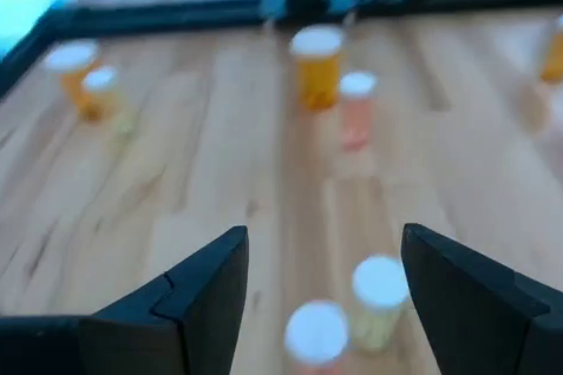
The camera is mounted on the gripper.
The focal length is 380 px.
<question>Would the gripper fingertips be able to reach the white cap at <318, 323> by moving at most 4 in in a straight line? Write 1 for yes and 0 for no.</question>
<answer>1</answer>
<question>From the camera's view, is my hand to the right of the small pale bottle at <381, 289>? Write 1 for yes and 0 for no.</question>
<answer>0</answer>
